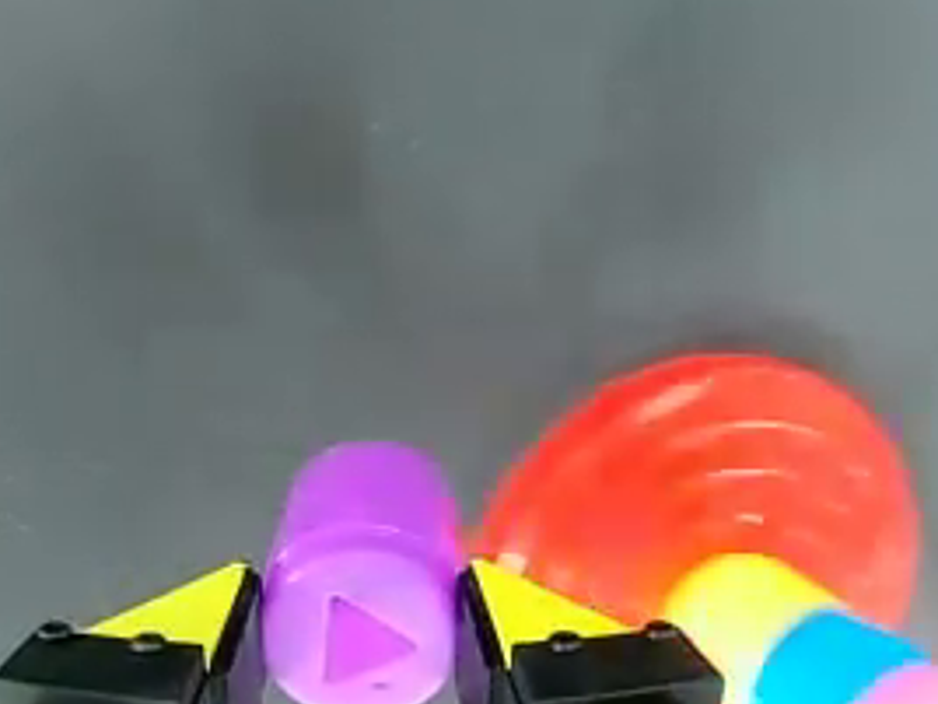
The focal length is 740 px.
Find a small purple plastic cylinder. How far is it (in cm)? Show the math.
Location: (362, 551)
Edge pixels: (264, 581), (453, 581)
Size in pixels = 453 − 264 = 189 px
True size ≈ 2.8 cm
Depth = focal length × true size / size in pixels = 740 × 2.8 / 189 = 11.0 cm
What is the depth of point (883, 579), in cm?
21.0
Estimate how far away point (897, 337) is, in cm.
23.6
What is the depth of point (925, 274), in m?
0.237
